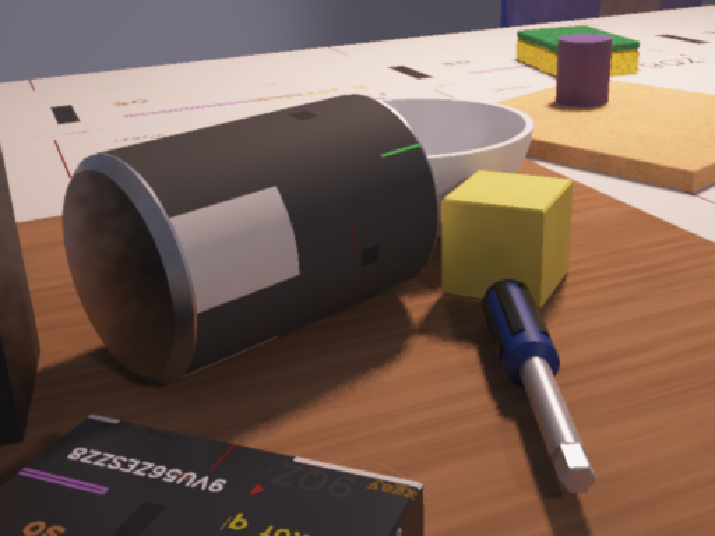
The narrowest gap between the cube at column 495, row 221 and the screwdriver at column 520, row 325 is 1.0 cm.
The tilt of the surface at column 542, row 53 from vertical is 2 deg.
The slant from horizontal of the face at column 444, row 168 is 80 deg.
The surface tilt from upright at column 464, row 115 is 13 deg.
